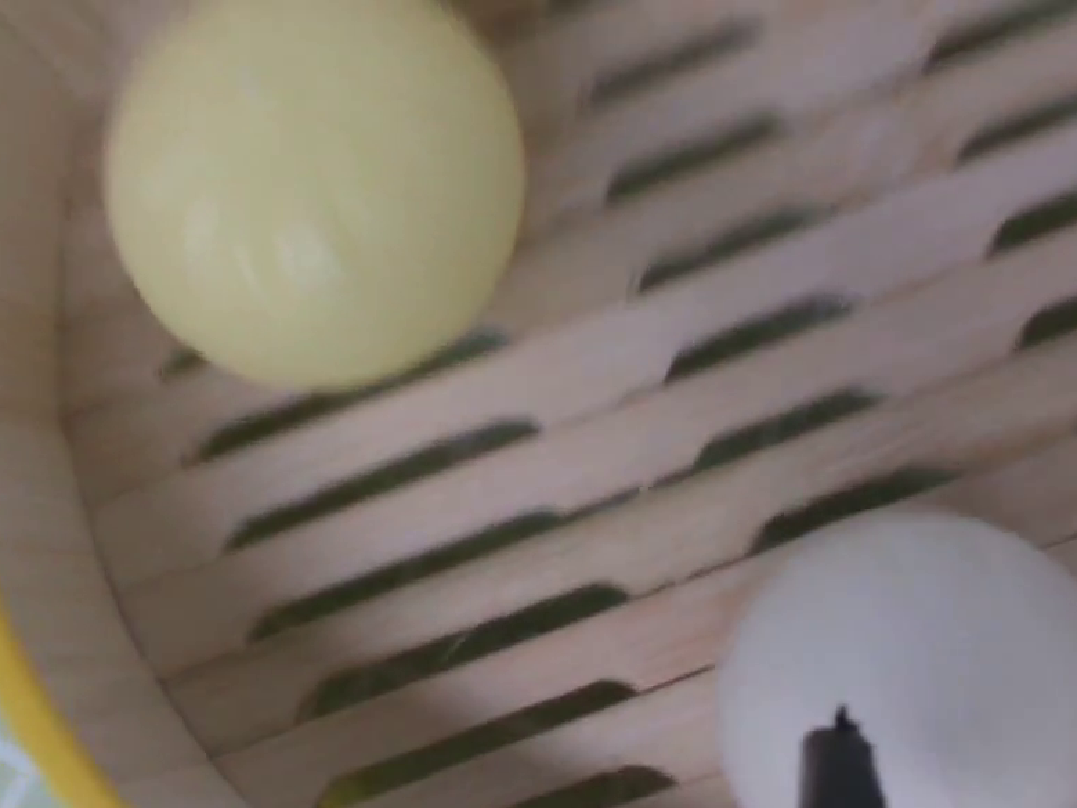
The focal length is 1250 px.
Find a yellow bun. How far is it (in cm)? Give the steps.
Position in the image: (313, 187)
Edge pixels: (102, 196), (526, 196)
Size in pixels = 526 − 102 = 424 px
Physical size ≈ 5.7 cm
Depth = focal length × physical size ÷ size in pixels = 1250 × 5.7 ÷ 424 = 16.8 cm
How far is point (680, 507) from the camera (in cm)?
20.0
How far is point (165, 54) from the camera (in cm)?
16.9
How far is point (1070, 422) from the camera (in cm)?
19.5
